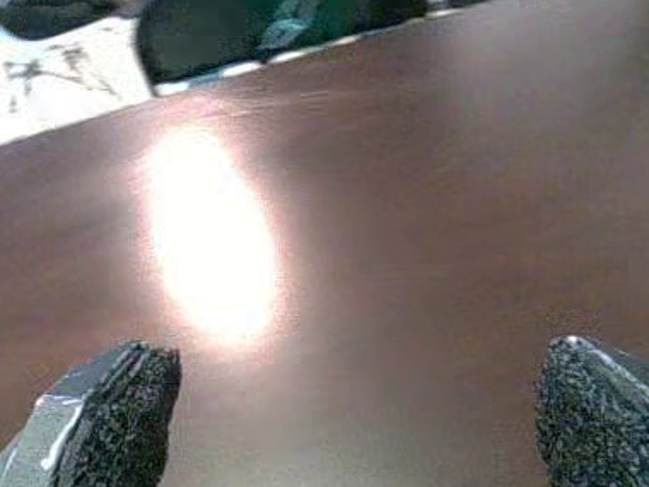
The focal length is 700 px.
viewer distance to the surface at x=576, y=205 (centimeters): 38.7
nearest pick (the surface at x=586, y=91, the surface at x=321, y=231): surface at x=321, y=231
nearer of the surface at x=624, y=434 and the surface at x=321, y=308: surface at x=624, y=434
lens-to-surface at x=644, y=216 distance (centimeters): 36.9
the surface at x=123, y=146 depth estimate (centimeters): 56.3
